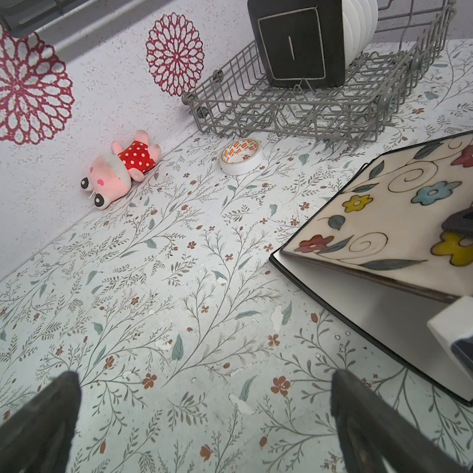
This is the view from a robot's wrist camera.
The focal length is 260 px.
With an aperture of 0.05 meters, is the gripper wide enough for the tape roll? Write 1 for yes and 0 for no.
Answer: 0
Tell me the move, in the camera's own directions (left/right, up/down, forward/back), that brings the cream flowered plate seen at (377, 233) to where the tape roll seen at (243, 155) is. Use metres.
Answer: left: 0.092 meters, up: 0.157 meters, forward: 0.305 meters
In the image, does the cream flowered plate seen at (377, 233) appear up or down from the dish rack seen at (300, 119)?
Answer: down
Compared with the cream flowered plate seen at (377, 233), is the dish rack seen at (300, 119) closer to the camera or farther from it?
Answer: farther
